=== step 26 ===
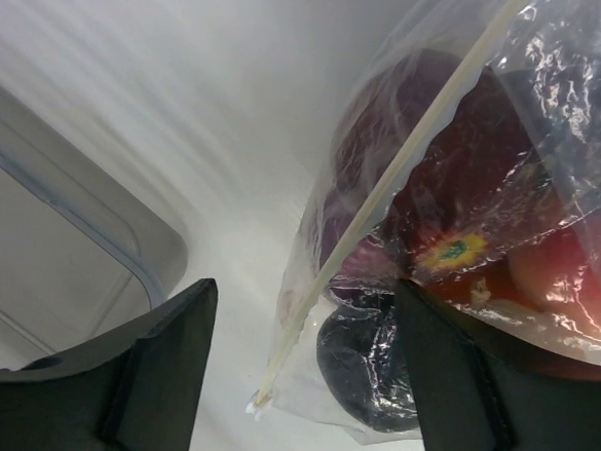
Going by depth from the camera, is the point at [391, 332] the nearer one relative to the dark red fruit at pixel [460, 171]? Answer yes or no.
no
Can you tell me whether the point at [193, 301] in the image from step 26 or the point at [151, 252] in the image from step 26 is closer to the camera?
point at [193, 301] in the image from step 26
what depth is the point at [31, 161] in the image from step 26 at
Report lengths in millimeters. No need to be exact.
329
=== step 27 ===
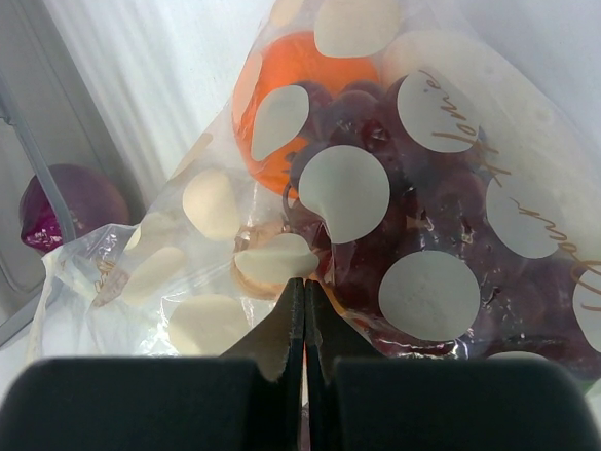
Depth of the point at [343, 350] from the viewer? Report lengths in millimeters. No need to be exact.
82
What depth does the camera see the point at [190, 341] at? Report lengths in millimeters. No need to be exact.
151
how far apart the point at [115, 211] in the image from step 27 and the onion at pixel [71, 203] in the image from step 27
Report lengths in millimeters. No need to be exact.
47
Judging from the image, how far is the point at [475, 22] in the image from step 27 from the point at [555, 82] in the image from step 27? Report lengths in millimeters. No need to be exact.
47
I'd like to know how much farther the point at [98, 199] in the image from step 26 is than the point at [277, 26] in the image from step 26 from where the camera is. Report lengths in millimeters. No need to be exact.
76
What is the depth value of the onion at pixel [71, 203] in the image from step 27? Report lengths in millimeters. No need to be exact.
232
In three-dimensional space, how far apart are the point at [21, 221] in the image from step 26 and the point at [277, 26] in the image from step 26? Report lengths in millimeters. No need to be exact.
277
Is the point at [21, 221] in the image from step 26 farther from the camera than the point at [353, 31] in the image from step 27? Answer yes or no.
yes
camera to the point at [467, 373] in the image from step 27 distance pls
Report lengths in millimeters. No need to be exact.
33
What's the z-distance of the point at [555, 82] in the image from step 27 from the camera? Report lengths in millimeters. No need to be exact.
183
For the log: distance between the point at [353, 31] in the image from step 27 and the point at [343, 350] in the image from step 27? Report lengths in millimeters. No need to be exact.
103
